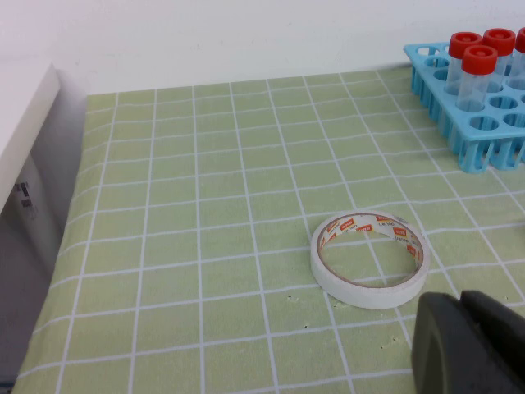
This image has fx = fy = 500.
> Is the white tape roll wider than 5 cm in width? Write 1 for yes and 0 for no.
1
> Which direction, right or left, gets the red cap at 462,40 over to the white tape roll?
Left
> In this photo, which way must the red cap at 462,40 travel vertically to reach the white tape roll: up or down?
Down
